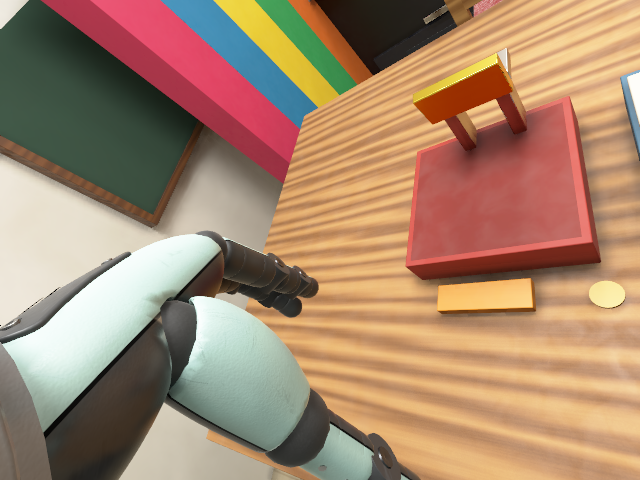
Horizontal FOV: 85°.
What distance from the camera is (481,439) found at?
0.47m

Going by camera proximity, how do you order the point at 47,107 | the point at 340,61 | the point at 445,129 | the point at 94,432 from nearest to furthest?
1. the point at 94,432
2. the point at 445,129
3. the point at 47,107
4. the point at 340,61

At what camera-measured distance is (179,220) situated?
4.846ft

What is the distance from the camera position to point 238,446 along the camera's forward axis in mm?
759

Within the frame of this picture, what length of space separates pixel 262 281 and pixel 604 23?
832mm

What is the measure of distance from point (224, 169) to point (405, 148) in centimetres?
108.4

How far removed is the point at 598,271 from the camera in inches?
18.26

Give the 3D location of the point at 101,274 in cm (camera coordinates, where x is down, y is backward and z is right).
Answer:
(0.7, -7.5, -4.7)

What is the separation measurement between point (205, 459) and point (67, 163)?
47.84 inches

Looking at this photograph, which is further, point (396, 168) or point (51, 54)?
point (51, 54)

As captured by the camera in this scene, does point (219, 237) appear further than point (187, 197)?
No

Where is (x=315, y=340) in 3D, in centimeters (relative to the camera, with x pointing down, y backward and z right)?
(21.6, -74.9, -1.0)

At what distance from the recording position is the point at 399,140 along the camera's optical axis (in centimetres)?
86.9

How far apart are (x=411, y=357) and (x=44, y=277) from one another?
116.5cm

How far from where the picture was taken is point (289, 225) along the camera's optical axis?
40.58 inches

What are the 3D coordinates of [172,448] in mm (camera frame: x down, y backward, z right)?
(780, -1307, -552)

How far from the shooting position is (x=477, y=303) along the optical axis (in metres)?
0.53

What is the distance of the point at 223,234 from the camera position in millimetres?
1621

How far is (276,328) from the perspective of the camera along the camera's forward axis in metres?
0.85

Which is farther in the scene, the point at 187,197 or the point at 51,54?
the point at 187,197

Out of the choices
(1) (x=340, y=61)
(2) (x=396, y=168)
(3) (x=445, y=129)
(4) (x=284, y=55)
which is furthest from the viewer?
(1) (x=340, y=61)

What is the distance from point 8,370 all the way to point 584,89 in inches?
31.06

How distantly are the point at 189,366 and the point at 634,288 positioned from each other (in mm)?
550
